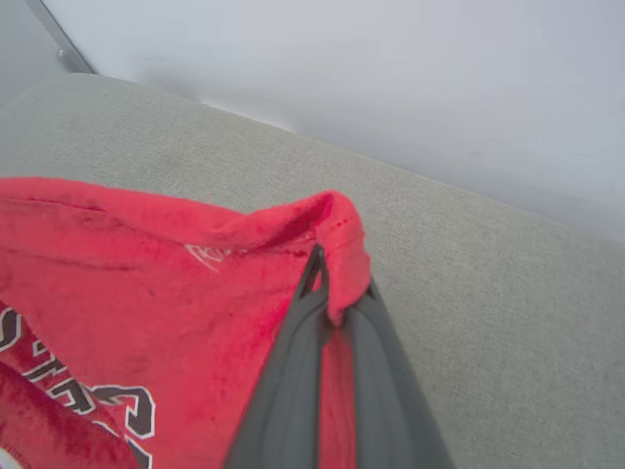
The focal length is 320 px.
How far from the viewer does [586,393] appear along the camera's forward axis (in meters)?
0.261

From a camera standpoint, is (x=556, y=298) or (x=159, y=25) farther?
(x=159, y=25)

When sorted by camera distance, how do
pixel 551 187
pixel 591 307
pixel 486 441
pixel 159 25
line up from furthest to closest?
pixel 159 25, pixel 551 187, pixel 591 307, pixel 486 441

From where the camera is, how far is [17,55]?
2.607ft

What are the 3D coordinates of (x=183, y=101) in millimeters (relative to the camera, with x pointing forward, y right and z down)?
(523, -207, -215)

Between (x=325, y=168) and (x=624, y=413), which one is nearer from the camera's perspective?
(x=624, y=413)

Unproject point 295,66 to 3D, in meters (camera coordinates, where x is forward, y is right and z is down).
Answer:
(0.556, -0.030, -0.294)

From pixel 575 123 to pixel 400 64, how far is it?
0.254 meters

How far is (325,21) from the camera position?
0.463 m

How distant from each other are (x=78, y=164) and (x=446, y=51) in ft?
1.712

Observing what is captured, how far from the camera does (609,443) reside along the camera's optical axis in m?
0.242

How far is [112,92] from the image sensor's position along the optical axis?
548 millimetres

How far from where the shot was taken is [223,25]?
562mm

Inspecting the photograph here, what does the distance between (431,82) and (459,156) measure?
0.143 meters

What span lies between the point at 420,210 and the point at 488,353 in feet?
0.559

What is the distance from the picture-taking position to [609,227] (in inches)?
19.56

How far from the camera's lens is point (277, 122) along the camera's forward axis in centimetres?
70.2
